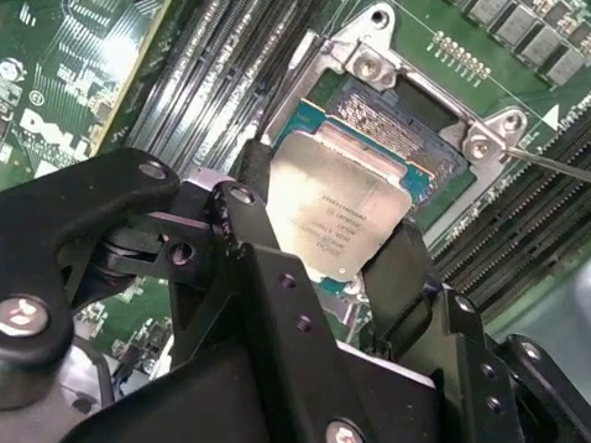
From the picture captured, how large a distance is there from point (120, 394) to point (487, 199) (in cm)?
17.2

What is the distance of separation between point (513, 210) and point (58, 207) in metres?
0.15

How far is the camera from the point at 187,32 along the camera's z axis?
0.510 feet

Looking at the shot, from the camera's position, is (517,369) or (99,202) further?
(517,369)

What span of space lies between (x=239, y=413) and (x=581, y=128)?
0.496 ft

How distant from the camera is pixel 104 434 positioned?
57 mm

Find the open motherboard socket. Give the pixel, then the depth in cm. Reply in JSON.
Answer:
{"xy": [377, 67], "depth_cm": 15.3}

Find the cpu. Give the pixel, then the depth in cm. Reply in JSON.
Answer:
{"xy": [336, 213], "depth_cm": 15.1}

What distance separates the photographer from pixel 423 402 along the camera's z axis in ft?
0.29

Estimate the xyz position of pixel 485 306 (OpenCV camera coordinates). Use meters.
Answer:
(0.078, 0.035, 0.200)

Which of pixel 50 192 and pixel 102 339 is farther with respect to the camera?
pixel 102 339

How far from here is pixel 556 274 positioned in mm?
190

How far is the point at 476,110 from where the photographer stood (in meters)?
0.16

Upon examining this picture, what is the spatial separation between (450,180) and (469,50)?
0.04 metres

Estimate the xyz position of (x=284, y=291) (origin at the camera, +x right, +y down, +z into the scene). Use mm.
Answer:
(-2, 12, 85)

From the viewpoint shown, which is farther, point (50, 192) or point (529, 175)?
point (529, 175)

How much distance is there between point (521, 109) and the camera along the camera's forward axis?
162 millimetres

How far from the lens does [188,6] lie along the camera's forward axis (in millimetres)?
143

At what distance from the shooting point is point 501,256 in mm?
188
